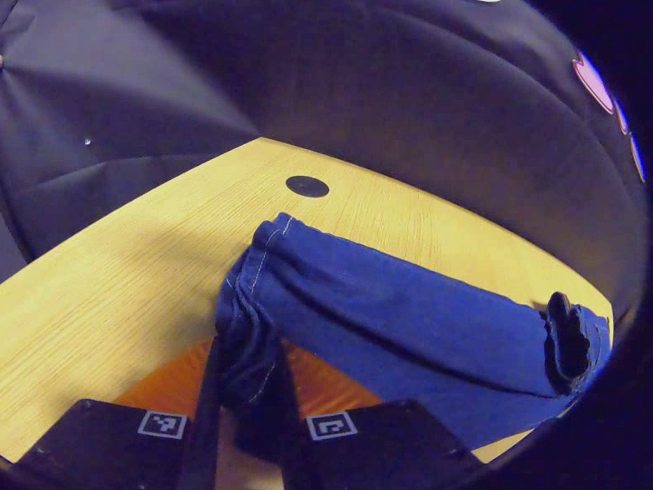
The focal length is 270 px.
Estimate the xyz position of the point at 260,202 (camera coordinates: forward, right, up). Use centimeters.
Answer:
(27.2, -6.9, 5.1)

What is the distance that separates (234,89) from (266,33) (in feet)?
0.390

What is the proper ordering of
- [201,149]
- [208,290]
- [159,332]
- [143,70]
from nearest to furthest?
[159,332]
[208,290]
[143,70]
[201,149]

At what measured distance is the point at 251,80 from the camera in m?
0.300

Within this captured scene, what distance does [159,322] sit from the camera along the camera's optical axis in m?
0.137

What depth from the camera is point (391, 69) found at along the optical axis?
0.248 meters

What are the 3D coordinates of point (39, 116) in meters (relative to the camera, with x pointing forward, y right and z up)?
(0.168, -0.402, 0.223)

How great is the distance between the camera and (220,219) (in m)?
0.232

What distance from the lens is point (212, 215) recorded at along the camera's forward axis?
233mm

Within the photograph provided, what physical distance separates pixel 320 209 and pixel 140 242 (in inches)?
7.41

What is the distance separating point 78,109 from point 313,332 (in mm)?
456

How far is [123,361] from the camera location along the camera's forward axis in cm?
10.8

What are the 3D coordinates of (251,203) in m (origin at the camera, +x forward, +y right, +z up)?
(0.266, -0.077, 0.049)

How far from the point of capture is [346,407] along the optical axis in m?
0.080

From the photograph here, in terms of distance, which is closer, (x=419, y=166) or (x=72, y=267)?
(x=72, y=267)

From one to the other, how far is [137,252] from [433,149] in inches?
14.71

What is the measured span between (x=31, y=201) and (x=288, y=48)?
0.482 metres

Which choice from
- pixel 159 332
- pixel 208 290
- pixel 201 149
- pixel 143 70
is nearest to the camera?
pixel 159 332

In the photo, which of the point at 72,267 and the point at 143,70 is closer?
the point at 72,267

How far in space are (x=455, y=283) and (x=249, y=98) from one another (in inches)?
14.96

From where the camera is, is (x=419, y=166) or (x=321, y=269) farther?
(x=419, y=166)

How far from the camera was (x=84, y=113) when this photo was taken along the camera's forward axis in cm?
22.4

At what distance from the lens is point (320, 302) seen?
0.181 m
